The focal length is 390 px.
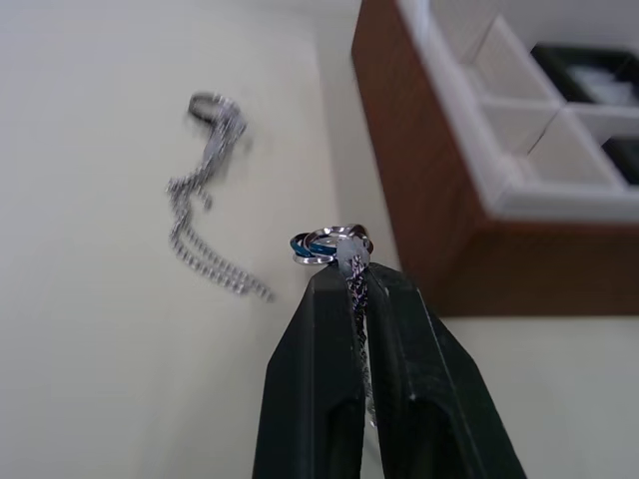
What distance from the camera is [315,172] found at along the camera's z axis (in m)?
0.170

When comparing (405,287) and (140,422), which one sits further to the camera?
(140,422)

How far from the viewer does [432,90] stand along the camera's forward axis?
0.123m

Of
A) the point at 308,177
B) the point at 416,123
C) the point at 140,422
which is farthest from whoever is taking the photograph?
the point at 308,177

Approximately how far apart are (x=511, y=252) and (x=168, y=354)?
0.100m

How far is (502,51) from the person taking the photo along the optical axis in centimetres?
20.3

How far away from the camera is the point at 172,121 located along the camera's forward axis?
178 mm

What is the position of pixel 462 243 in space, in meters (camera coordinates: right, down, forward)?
(0.037, 0.001, 0.100)

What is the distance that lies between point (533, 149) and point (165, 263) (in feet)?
0.538

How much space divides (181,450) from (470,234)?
0.300ft

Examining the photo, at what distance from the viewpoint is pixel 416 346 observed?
0.065 m

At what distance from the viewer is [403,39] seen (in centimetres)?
14.7

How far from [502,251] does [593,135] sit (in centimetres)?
12.4

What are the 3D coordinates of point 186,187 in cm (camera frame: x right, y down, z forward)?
(-5.2, -2.1, 15.5)

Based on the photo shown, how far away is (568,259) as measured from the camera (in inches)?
4.23

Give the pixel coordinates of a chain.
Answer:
[357,295]

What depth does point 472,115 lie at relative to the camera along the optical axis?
0.104 metres

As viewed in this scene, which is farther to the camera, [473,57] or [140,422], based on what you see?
[473,57]
